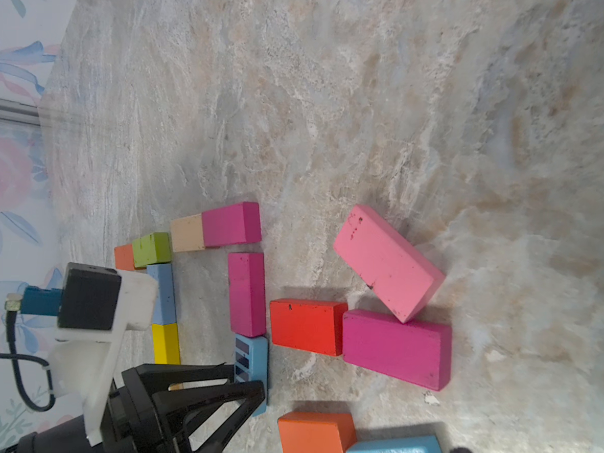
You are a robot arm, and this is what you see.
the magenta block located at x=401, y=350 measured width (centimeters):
2.9
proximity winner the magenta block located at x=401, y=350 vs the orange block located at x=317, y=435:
magenta block
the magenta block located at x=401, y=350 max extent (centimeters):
6.3
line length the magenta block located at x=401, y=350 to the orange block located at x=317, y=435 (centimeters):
9.2
